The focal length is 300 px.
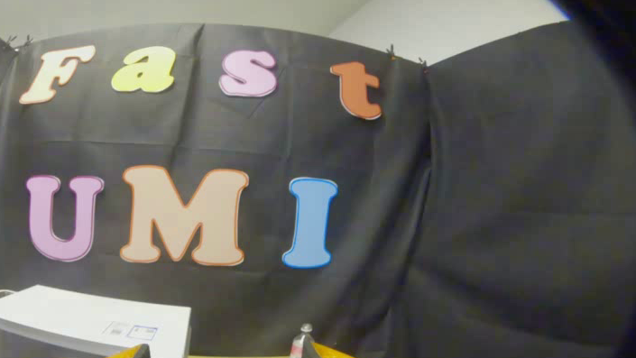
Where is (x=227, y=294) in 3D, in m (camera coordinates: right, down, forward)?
(-0.258, 0.394, 0.777)

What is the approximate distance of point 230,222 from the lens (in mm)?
820

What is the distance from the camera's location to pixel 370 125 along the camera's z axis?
1048mm

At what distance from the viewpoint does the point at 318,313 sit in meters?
0.87

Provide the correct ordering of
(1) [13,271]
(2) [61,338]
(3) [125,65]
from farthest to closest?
(3) [125,65] → (1) [13,271] → (2) [61,338]

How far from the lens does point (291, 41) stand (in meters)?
1.04

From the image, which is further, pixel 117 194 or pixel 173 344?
pixel 117 194

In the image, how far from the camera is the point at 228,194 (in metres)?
0.83

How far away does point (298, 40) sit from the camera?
1051 millimetres

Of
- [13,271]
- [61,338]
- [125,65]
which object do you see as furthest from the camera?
[125,65]

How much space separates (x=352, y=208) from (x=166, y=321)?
691 mm

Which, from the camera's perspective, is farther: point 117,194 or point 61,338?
point 117,194

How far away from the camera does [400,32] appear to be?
1557 mm

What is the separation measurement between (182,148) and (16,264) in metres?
0.72

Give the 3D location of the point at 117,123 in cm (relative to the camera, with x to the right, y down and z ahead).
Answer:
(-60.8, -23.2, 75.0)

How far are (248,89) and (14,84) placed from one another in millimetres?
949

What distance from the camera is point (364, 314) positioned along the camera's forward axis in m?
0.93

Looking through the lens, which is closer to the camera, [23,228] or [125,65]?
[23,228]

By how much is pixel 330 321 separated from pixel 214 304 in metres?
0.40

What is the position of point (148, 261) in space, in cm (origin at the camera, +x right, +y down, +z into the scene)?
(-48.6, 26.7, 70.7)

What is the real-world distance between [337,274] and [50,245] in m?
0.94

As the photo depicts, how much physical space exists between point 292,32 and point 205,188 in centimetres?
79.9

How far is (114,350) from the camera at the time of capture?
287 millimetres
